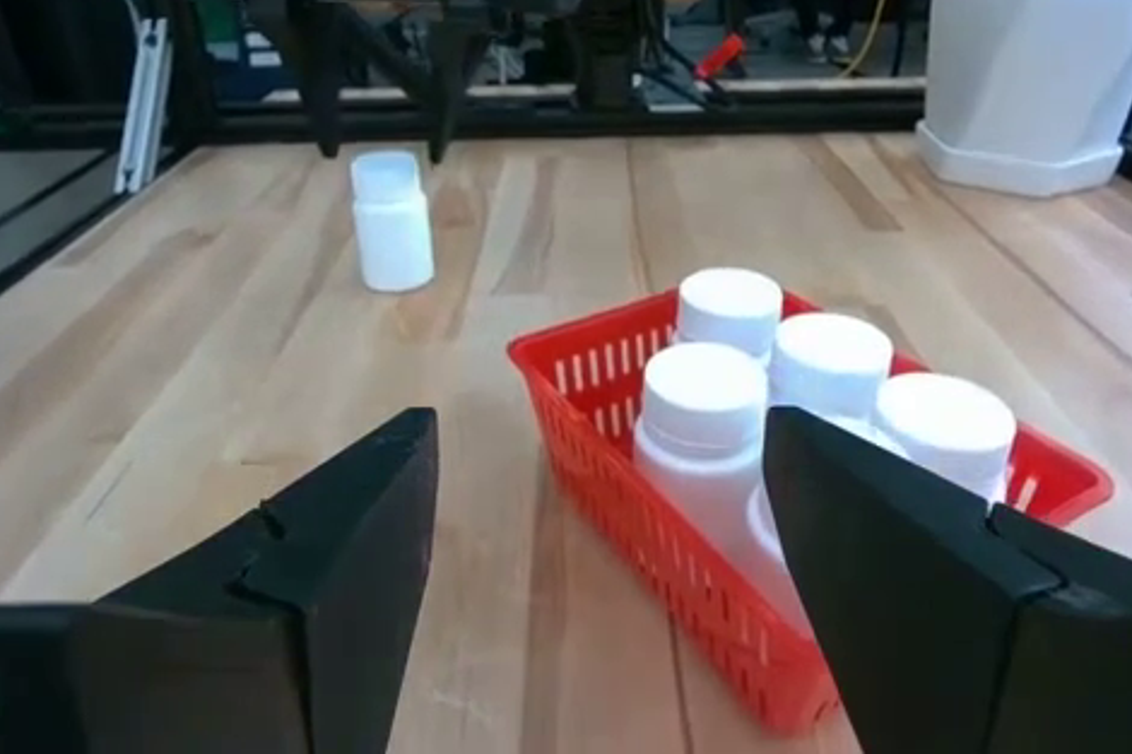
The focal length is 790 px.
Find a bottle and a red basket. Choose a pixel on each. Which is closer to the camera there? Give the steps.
Bottle: at (391, 213), depth: about 41.6 cm
Red basket: at (584, 357), depth: about 29.2 cm
Comparison: 29.2 < 41.6
Answer: red basket
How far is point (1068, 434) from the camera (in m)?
0.312
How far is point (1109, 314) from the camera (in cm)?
39.2
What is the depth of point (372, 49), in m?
0.655
